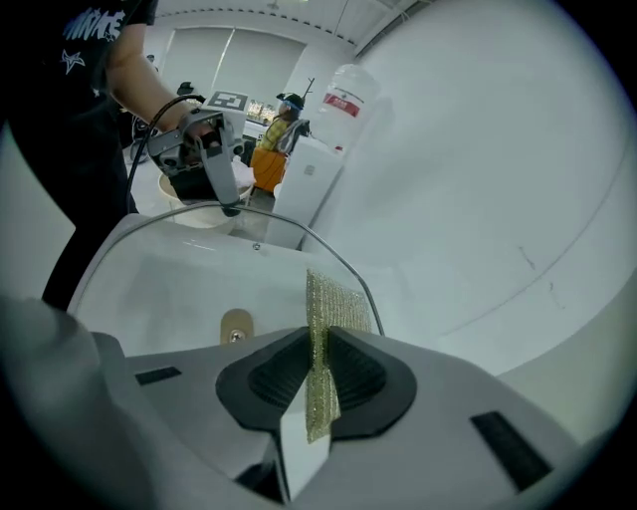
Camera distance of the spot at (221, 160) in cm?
13.5
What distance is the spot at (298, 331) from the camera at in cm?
9.8
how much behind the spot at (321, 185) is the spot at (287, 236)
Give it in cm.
29.5
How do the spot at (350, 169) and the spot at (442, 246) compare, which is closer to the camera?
spot at (442, 246)
